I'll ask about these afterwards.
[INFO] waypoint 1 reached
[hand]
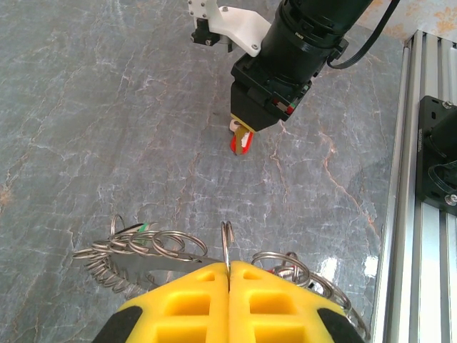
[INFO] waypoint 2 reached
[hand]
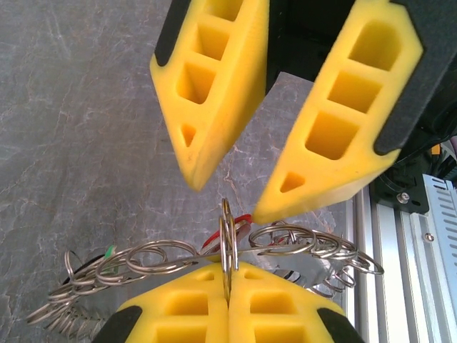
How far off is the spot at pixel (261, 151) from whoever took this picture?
The camera is separated from the spot at pixel (261, 151) by 36.0cm.
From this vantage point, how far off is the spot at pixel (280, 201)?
The estimated depth of the spot at pixel (280, 201) from the camera is 7.4cm.
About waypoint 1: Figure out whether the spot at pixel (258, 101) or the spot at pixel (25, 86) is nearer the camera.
Depth-wise, of the spot at pixel (25, 86) and the spot at pixel (258, 101), the nearer is the spot at pixel (258, 101).
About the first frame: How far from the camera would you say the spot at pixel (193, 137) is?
By my estimate, the spot at pixel (193, 137) is 33.3cm from the camera.
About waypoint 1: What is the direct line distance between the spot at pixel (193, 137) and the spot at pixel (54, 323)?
A string stretched from the spot at pixel (193, 137) to the spot at pixel (54, 323) would measure 21.8cm.
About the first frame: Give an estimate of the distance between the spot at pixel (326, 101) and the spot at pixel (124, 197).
Measured point to point, the spot at pixel (326, 101) and the spot at pixel (124, 197) are 30.2cm apart.
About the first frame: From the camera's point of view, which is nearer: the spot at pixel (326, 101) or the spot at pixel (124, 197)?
In the depth comparison of the spot at pixel (326, 101) and the spot at pixel (124, 197), the closer one is the spot at pixel (124, 197).
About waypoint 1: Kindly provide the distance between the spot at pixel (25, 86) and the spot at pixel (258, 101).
Measured point to point, the spot at pixel (25, 86) and the spot at pixel (258, 101) are 28.6cm apart.
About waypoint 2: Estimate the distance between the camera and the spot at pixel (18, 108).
From where the picture was taken, the spot at pixel (18, 108) is about 33.9cm away.
